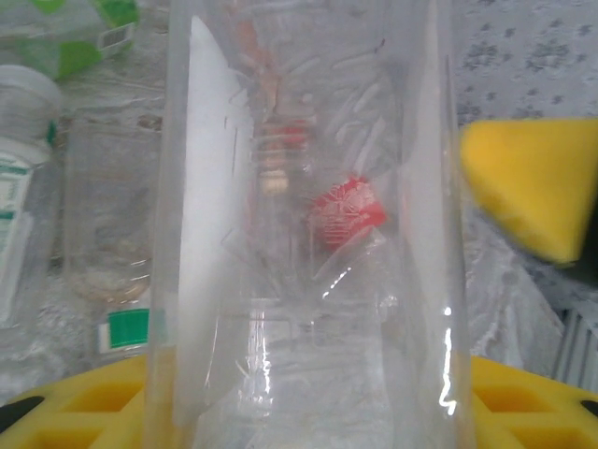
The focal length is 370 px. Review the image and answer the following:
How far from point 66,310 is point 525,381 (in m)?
0.24

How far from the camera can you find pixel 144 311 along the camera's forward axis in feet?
0.66

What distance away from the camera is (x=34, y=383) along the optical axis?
0.660ft

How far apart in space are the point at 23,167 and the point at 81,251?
0.07 meters

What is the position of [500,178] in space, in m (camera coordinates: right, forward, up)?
(0.073, 0.134, 0.017)

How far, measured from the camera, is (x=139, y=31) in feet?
1.11

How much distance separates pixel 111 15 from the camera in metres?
0.26

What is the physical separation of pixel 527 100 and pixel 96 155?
0.55 meters

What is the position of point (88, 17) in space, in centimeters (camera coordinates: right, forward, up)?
(-14.9, 25.1, 14.4)

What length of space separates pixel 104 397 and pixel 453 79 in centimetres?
61.3

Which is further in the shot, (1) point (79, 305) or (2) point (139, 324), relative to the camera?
(1) point (79, 305)

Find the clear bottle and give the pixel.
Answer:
(299, 234)

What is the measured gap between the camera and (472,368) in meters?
0.07

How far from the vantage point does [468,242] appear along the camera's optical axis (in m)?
0.50

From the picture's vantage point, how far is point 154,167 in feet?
0.96

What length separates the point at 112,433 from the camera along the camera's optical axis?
5.4 cm

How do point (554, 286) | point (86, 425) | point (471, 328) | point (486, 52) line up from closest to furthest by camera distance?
point (86, 425), point (471, 328), point (486, 52), point (554, 286)

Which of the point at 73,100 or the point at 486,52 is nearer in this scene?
the point at 73,100
